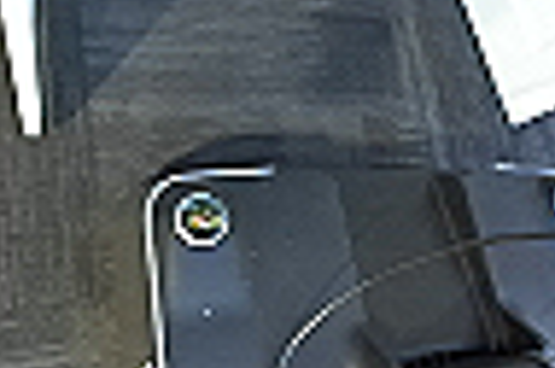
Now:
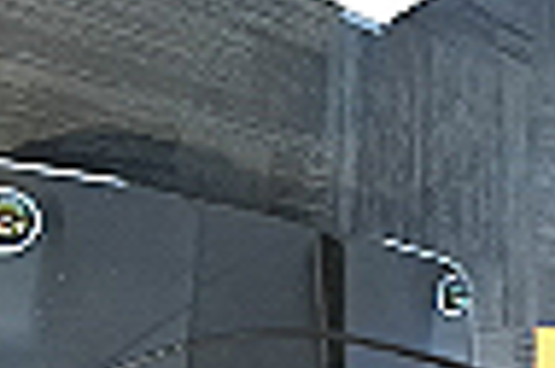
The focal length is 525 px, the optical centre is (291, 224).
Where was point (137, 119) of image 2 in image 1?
[244, 122]
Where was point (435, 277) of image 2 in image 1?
[550, 190]
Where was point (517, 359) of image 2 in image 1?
out of view
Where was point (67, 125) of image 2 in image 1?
[191, 142]
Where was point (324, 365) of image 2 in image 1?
[472, 283]
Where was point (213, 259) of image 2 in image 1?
[355, 217]
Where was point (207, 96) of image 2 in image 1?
[295, 86]
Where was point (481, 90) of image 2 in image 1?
hidden
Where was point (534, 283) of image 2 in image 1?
out of view
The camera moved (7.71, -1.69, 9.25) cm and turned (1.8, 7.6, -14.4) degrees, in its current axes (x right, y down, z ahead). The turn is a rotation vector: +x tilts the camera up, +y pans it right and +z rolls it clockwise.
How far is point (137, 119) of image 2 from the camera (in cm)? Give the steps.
In image 1: (244, 122)
Lens distortion: small
With the camera's turn undone = (244, 122) rotated by (-1.8, -7.6, 14.4) degrees = (199, 120)
Disparity in x = 199 − 137 = 62 px
Pixels from centre = 199 − 291 = -92 px
Depth = (focal length × move right − pixels from centre × move ahead) / disparity = (525 × 7.71 − (-92) × 9.25) / 62 = (4047.75 − (-851)) / 62 = 4898.75 / 62 = 79.0 cm
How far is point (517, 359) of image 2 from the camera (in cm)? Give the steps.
In image 1: out of view, so can't triangulate
Depth by eye ≈ 119.7 cm
